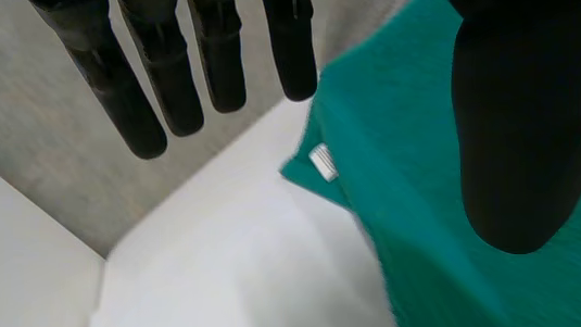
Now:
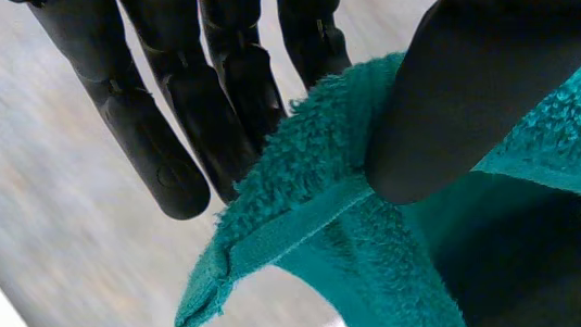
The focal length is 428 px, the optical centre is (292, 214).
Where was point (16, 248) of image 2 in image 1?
out of view
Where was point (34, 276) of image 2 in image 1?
out of view
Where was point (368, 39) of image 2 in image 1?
out of view
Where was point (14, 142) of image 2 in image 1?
out of view
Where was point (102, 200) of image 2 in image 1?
out of view
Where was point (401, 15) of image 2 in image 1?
out of view
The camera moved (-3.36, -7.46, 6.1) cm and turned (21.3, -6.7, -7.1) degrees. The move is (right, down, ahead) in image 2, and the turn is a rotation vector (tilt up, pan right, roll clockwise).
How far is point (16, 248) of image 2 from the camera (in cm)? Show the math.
In image 1: out of view, so can't triangulate
Estimated depth: about 51.7 cm
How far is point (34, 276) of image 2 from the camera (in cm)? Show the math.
In image 1: out of view, so can't triangulate
Estimated depth: about 52.2 cm
